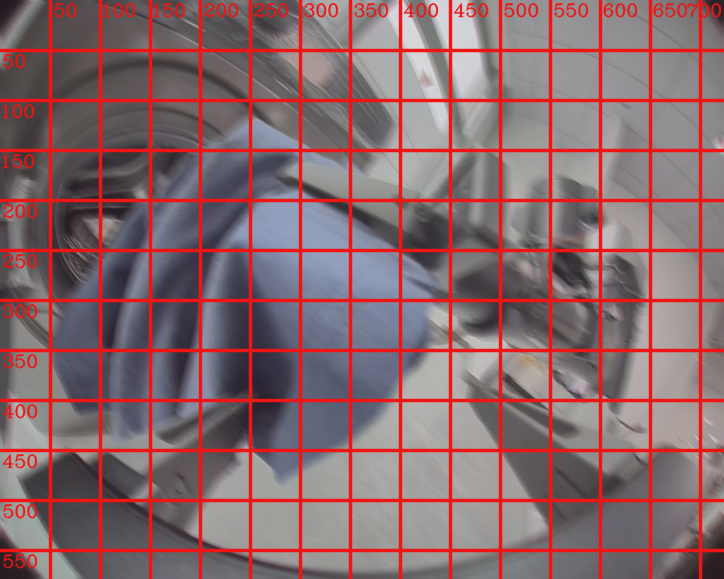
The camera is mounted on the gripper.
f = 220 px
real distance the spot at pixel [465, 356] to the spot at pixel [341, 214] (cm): 258.7
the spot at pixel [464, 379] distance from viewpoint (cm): 165.8
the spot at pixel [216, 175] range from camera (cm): 7.8
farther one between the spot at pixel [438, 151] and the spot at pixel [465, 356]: spot at pixel [465, 356]
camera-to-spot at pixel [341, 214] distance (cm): 8.9
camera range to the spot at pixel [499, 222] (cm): 7.0
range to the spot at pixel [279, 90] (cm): 19.1
